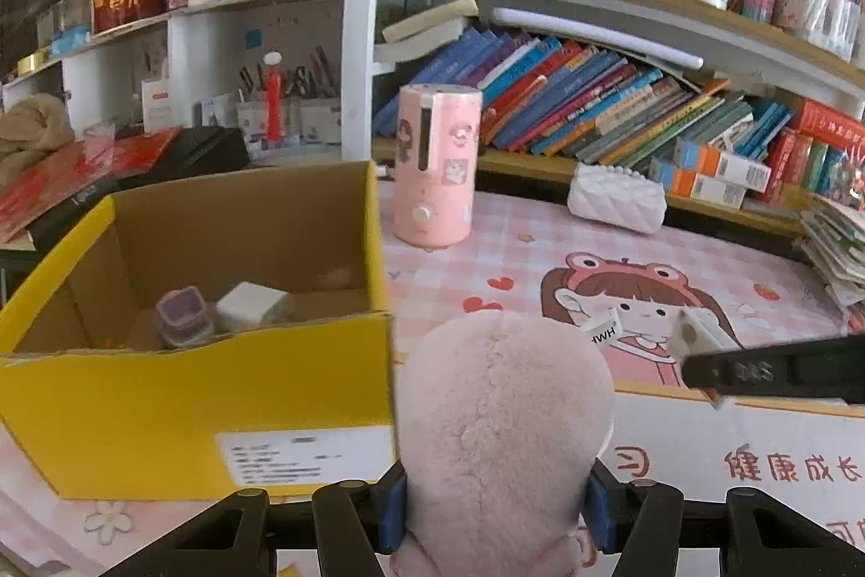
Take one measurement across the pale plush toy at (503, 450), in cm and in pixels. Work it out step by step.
Actual size ≈ 5.4 cm
Endpoints: (401, 447), (599, 453)
Size in pixels = √((599 − 401)² + (453 − 447)²) = 198 px
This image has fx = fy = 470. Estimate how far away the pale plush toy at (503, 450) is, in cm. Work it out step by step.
Distance from the camera = focal length × actual size / size in pixels = 470 × 5.4 / 198 = 12.8 cm
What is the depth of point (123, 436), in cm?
16.8
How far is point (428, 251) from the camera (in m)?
0.465
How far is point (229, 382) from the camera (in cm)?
17.1
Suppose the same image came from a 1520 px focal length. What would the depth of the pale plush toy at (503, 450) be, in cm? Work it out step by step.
Distance from the camera = focal length × actual size / size in pixels = 1520 × 5.4 / 198 = 41.5 cm
